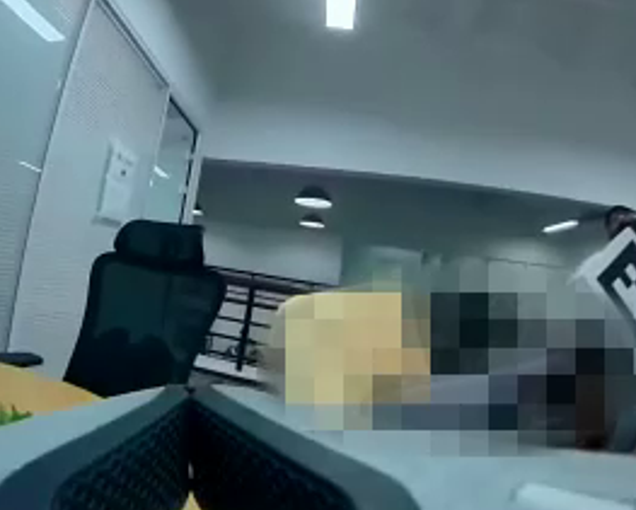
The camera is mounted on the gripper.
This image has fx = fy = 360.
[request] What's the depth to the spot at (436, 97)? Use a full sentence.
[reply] From the lens, the spot at (436, 97) is about 359 cm away.
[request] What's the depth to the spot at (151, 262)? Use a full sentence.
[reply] From the lens, the spot at (151, 262) is about 119 cm away.
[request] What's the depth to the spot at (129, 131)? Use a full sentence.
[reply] From the lens, the spot at (129, 131) is about 195 cm away.
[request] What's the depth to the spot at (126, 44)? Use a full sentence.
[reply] From the lens, the spot at (126, 44) is about 174 cm away.
